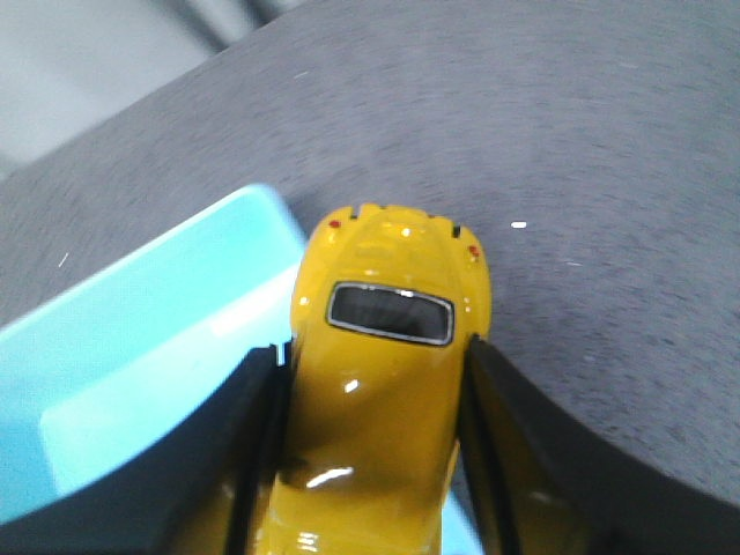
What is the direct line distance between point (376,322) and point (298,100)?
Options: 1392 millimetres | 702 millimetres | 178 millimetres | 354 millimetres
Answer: 354 millimetres
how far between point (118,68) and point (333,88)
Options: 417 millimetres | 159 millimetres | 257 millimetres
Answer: 159 millimetres
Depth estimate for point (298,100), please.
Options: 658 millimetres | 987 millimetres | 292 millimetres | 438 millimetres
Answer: 438 millimetres
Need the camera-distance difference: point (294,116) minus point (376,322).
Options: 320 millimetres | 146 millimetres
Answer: 320 millimetres
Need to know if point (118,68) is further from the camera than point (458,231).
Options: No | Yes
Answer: Yes
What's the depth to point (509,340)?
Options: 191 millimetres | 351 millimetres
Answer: 351 millimetres
